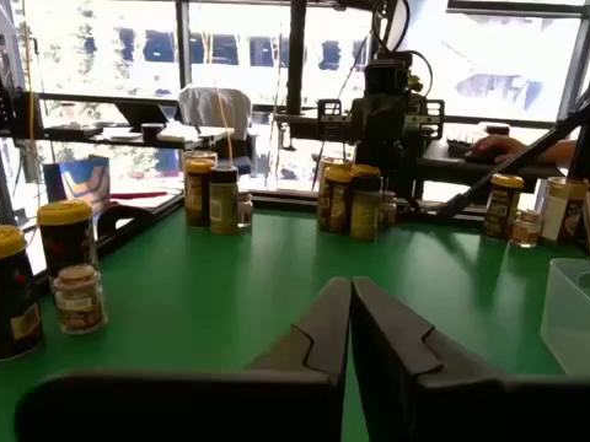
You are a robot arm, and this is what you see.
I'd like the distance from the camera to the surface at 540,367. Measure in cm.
about 35.7 cm

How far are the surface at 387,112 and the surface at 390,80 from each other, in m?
about 0.068 m

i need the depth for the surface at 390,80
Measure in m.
about 0.567 m

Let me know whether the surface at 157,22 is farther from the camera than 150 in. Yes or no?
no

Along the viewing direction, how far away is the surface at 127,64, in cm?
about 305.6 cm

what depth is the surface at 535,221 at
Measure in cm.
about 63.2 cm

